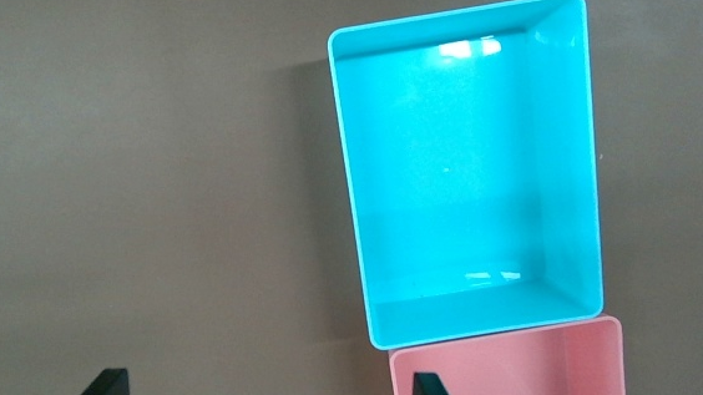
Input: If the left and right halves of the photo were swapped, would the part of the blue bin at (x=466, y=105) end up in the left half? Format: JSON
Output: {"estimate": "yes"}
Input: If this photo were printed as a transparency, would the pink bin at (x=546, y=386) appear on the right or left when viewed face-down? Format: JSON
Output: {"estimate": "left"}
